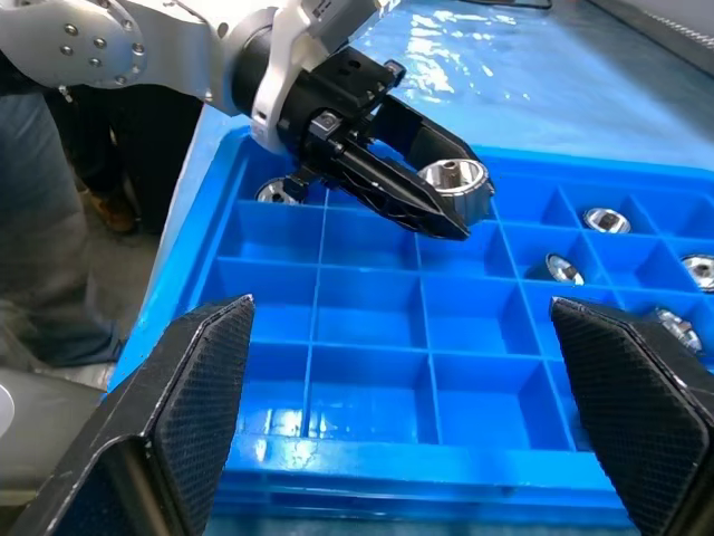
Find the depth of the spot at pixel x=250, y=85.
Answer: 0.219 m
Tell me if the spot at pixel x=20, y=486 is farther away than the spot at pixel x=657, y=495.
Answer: yes
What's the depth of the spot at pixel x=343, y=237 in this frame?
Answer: 0.259 m
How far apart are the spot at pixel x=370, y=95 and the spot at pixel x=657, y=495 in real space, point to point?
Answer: 0.193 m
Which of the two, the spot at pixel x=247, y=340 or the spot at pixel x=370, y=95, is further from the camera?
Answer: the spot at pixel x=370, y=95
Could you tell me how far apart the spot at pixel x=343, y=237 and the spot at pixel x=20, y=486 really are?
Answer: 0.293 m
